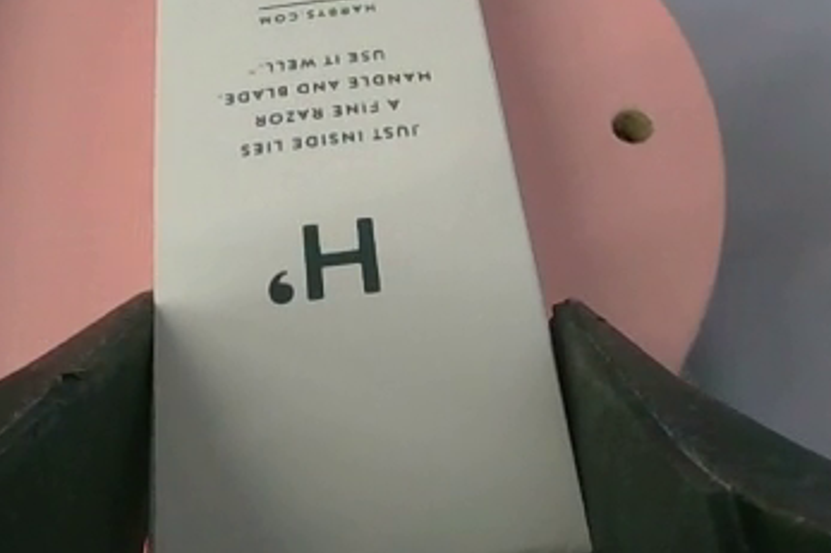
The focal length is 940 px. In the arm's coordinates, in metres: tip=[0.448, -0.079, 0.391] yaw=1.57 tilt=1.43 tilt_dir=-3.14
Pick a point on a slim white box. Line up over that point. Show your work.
Slim white box: at (362, 187)
Going straight down, the gripper lands at: (357, 319)
Offset right in the picture ≈ 0.002 m
Offset up in the picture ≈ 0.015 m
Picture right, in the arm's axes = (cos(yaw), sin(yaw)) = (cos(1.57), sin(1.57)) = (0.001, 1.000)
Picture up, in the arm's axes = (-sin(yaw), cos(yaw)) = (-1.000, 0.001)
Move = offset right × picture right + offset up × picture up = 0.002 × (0.001, 1.000) + 0.015 × (-1.000, 0.001) = (-0.015, 0.002) m
Goal = tip + move = (0.448, -0.079) + (-0.015, 0.002) = (0.433, -0.077) m
Length of the move = √((-0.015)² + 0.002²) = 0.015 m
Lined up already (within 0.02 m)? 0.015 < 0.02, so yes
